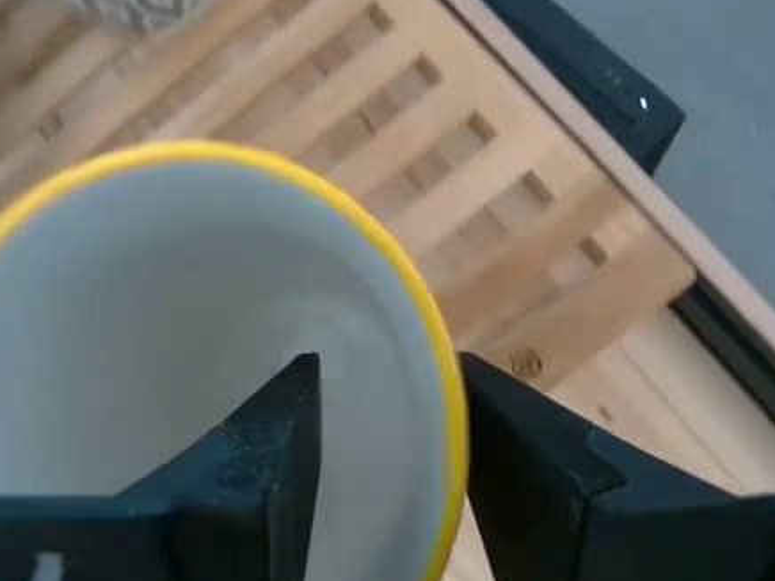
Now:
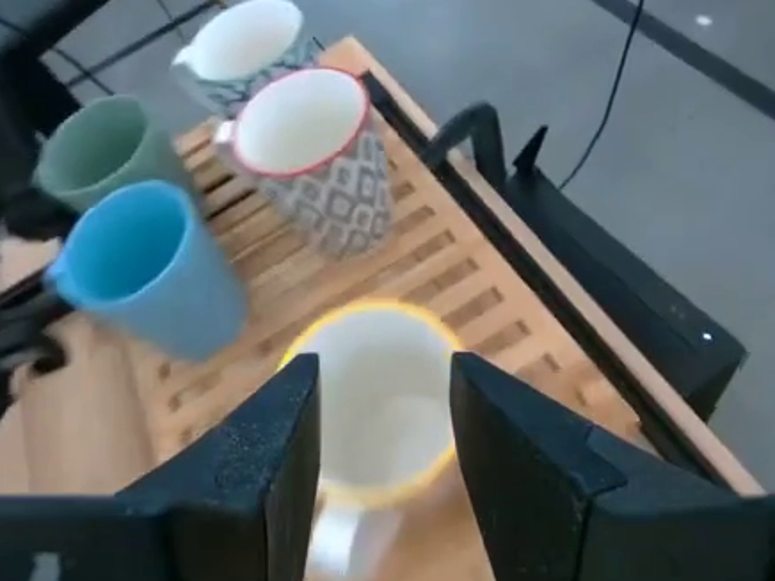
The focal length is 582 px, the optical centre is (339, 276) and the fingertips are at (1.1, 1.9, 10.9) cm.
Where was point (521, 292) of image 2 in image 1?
[471, 64]
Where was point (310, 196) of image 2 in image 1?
out of view
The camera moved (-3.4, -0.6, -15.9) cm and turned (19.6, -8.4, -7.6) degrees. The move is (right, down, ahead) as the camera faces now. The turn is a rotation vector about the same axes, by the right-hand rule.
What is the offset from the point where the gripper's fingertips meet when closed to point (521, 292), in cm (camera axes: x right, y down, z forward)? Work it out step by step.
Same point in image 1: (471, 64)
Lens distortion: small
Corrected for the turn = (471, 64) rotated by (-19.6, 8.4, 7.6) degrees = (568, 291)
Disparity in x = 568 - 521 = 47 px
Pixels from centre = 568 - 339 = 229 px
Depth = (focal length · move right - pixels from centre · move ahead) / disparity = (582 · (-3.4) - 229 · (-15.9)) / 47 = (-1978.8 - (-3641.1)) / 47 = 1662.3 / 47 = 35.4 cm
Right of the camera = (x - centre x) · depth / focal length = (521 - 339) · 35.4 / 582 = 11.1 cm
Down from the camera = (y - centre y) · depth / focal length = (292 - 276) · 35.4 / 582 = 1.0 cm
Offset = (right, down, depth) - fingertips = (11.1, 1.0, 35.4) - (1.1, 1.9, 10.9) = (10.0, -0.9, 24.5) cm
Between the fingers? no
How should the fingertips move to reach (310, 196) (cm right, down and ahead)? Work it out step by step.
Same point in image 1: out of view, so can't triangulate
Depth ≈ 32.9 cm
Right of the camera = (x - centre x) · depth / focal length = (310 - 339) · 32.9 / 582 = -1.6 cm
Down from the camera = (y - centre y) · depth / focal length = (196 - 276) · 32.9 / 582 = -4.5 cm
Offset = (right, down, depth) - fingertips = (-1.6, -4.5, 32.9) - (1.1, 1.9, 10.9) = (-2.7, -6.4, 22.0) cm
Between the fingers? no
